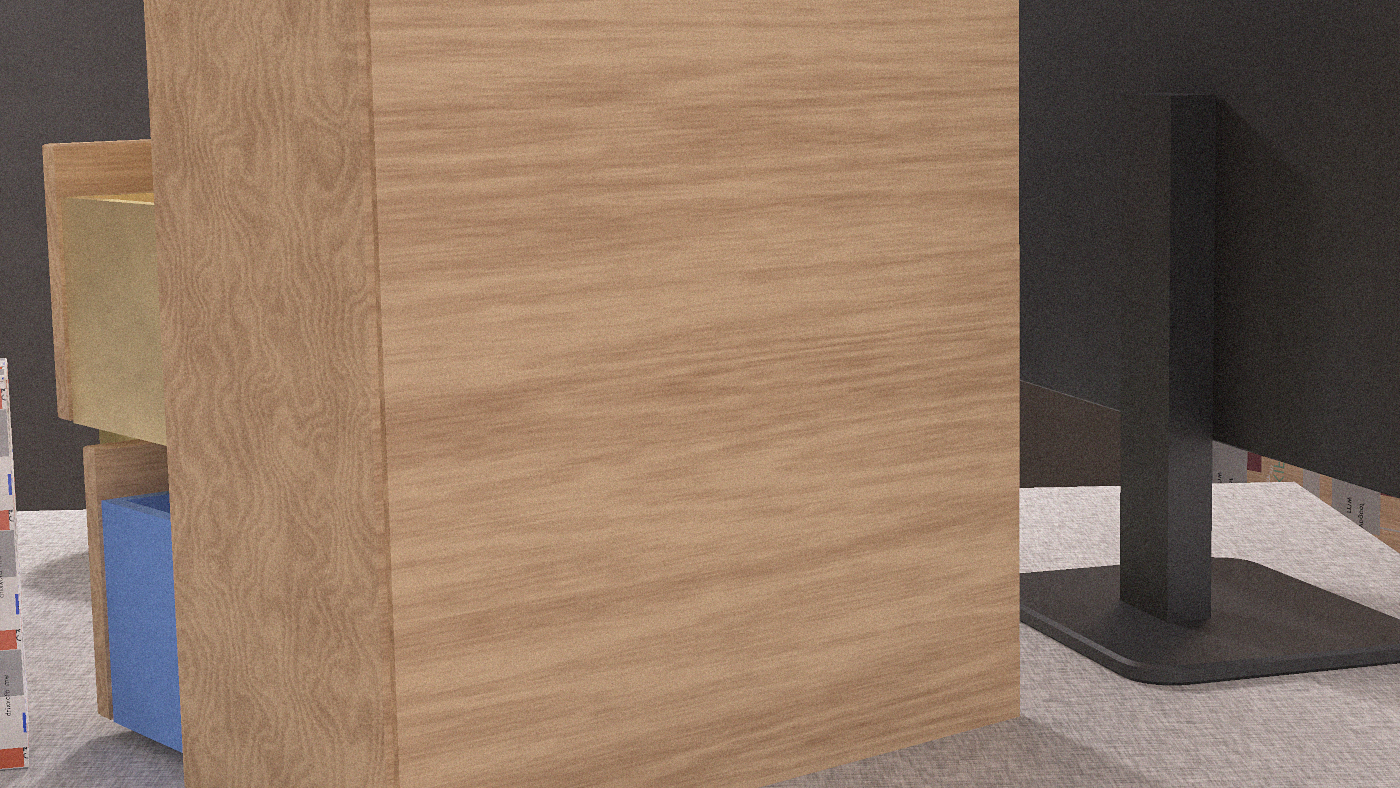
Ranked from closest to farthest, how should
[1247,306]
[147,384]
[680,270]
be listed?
1. [680,270]
2. [147,384]
3. [1247,306]

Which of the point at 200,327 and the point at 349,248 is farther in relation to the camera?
the point at 200,327

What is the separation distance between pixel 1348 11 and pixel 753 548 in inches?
14.70

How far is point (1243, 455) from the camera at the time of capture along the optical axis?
484.6 centimetres

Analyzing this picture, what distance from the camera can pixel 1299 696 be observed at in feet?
3.765

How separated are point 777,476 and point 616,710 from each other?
0.396 feet

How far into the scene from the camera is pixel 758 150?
0.990 m

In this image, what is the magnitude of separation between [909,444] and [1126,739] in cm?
16.6

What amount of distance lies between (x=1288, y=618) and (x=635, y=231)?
48.4 centimetres

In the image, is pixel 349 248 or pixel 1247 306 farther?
pixel 1247 306

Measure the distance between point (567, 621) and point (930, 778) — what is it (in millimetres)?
186

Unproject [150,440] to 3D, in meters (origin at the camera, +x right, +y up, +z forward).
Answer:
(-0.239, -0.020, 1.059)

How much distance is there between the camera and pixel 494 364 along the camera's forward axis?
91.7 centimetres

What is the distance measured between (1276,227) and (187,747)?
1.857 ft

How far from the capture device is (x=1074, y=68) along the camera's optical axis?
1.384 m

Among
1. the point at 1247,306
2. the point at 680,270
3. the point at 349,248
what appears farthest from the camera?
the point at 1247,306

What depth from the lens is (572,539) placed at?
949 mm

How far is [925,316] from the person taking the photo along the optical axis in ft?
3.475

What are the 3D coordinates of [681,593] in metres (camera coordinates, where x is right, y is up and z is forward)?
(-0.007, -0.081, 0.987)

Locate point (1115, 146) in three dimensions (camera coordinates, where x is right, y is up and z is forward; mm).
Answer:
(229, 136, 1340)

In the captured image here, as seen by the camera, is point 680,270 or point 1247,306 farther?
point 1247,306

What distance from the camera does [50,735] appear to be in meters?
1.124

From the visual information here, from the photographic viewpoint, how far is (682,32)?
3.146ft
